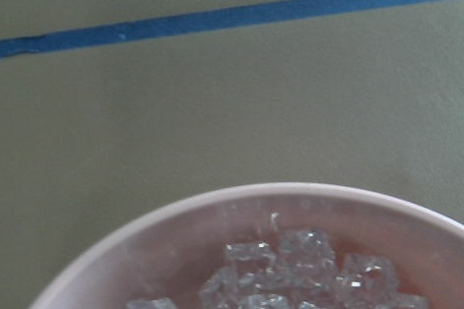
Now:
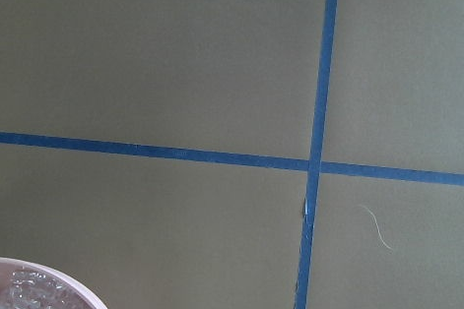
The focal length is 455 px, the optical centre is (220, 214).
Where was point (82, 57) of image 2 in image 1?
out of view
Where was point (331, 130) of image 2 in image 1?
out of view
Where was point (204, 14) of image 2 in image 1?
out of view
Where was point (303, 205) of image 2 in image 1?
out of view
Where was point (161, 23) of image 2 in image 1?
out of view
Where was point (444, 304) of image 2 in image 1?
out of view
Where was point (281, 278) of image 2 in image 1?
out of view
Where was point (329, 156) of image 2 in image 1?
out of view
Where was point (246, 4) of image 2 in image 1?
out of view
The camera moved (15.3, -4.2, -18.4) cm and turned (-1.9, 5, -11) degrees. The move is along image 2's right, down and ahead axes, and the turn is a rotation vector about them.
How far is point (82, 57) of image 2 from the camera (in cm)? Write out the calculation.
Match in image 1: out of view, so can't triangulate
Depth ≈ 41.2 cm
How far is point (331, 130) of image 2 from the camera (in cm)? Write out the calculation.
Match in image 1: out of view, so can't triangulate
Depth ≈ 41.4 cm
